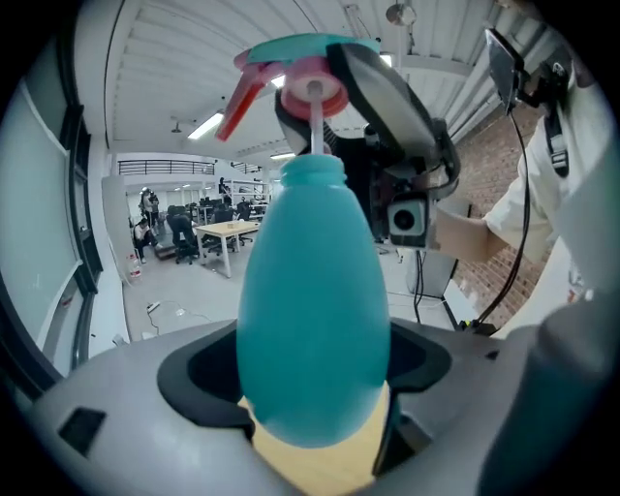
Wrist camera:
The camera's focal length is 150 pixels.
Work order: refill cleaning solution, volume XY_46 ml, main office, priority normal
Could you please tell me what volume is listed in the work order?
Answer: XY_46 ml
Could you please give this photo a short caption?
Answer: Spray bottle and grippers in an office
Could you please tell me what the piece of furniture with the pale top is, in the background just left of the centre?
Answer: It is a table.
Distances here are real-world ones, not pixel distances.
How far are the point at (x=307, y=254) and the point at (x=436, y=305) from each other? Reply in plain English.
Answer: From the point at (x=307, y=254) to the point at (x=436, y=305) it is 262 centimetres.
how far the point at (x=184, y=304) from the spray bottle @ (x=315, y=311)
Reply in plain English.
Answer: A straight line from the point at (x=184, y=304) to the spray bottle @ (x=315, y=311) would be 234 centimetres long.
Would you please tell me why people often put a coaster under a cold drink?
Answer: A coaster keeps moisture from the glass from marking the table.
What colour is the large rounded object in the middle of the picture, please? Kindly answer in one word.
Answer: Teal
